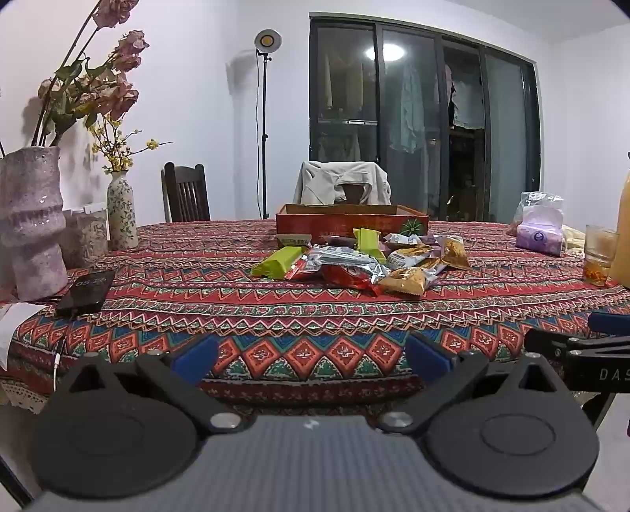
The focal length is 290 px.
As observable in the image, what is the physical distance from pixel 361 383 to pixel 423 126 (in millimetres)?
2600

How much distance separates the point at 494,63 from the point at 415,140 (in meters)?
1.21

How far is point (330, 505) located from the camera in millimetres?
37

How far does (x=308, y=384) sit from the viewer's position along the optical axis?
0.719 feet

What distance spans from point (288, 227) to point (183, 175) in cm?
82.0

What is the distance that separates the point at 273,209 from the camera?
2.12 m

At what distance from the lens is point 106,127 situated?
1.750 ft

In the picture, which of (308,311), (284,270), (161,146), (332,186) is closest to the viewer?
(308,311)

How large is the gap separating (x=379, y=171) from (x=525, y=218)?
986 mm

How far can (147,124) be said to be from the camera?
81.7 centimetres

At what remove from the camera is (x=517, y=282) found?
392 millimetres

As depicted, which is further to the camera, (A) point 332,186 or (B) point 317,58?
(B) point 317,58

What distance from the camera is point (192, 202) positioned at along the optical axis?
1.24 meters

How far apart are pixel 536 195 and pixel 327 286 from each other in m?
0.81

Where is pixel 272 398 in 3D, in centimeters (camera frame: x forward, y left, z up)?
(21.9, 3.3, -10.9)

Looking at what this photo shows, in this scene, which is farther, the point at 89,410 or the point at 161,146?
the point at 161,146

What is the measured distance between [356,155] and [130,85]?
7.002ft

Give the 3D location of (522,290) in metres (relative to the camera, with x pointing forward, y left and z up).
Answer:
(0.355, -0.310, -0.040)

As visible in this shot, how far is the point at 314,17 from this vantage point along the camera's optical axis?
1775 millimetres

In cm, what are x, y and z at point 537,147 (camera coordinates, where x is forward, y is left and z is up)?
(208.6, -218.4, 112.5)

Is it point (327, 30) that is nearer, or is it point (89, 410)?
point (89, 410)

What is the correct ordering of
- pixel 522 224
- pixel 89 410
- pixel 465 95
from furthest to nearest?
1. pixel 465 95
2. pixel 522 224
3. pixel 89 410

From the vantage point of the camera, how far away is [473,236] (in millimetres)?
728
